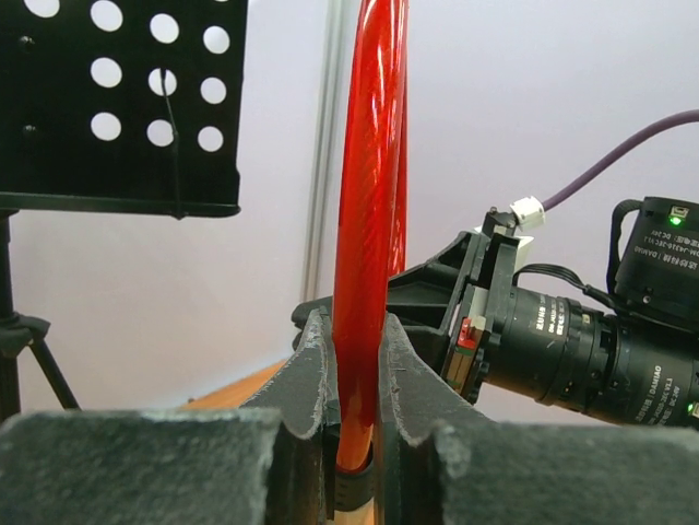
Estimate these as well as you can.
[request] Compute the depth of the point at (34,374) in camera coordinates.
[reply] 66.0 cm from the camera.
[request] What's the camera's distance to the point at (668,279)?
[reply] The point at (668,279) sits about 22.2 cm away.
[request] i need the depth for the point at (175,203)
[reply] Around 43.2 cm.
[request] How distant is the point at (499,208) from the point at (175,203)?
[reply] Around 57.3 cm.
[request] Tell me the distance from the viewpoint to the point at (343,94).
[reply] I'd say 97.1 cm.
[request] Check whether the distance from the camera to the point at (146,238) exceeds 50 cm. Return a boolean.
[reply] true
